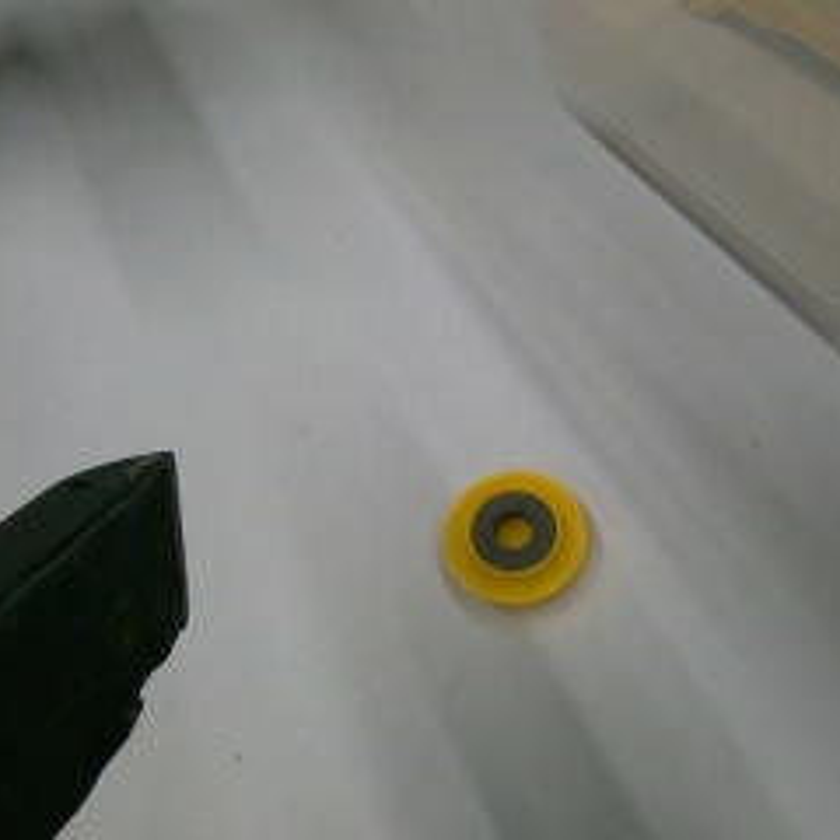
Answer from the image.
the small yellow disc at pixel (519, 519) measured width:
2.9 cm
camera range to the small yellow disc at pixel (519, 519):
16.3 cm
